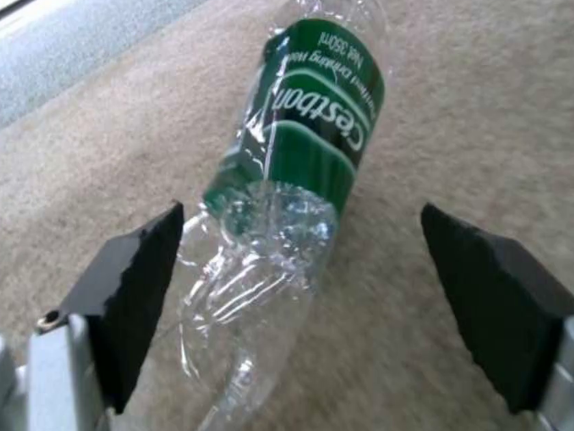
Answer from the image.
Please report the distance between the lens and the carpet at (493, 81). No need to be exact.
I'd estimate 19 cm.
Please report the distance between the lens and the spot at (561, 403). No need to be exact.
I'd estimate 7 cm.
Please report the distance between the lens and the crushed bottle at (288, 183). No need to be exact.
I'd estimate 12 cm.
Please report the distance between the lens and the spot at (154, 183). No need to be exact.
I'd estimate 24 cm.
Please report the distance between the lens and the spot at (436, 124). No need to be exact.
I'd estimate 18 cm.
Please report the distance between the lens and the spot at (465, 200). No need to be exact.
I'd estimate 15 cm.
